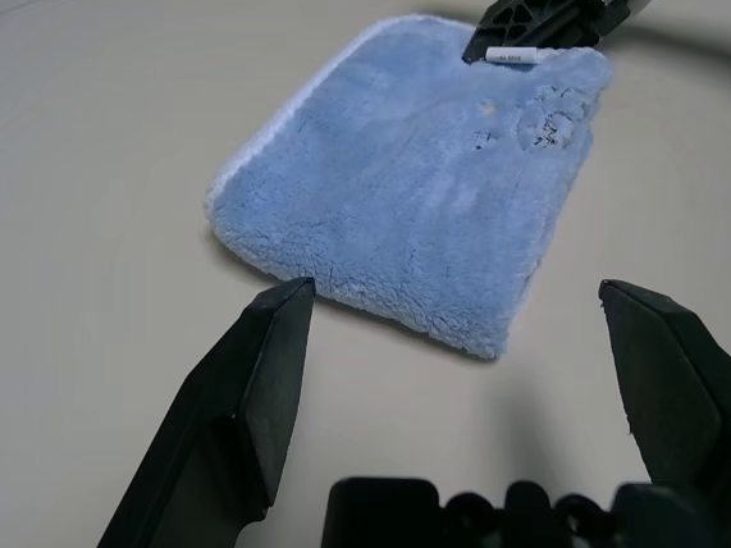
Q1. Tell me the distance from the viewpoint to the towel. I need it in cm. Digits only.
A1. 21

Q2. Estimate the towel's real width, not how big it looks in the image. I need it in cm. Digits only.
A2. 14

